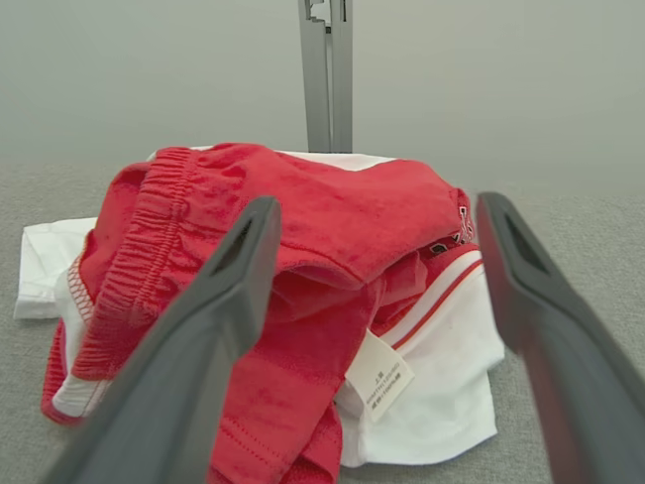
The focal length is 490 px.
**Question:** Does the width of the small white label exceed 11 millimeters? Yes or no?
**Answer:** Yes.

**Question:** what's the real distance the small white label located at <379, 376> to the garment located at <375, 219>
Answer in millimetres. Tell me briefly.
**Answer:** About 69 millimeters.

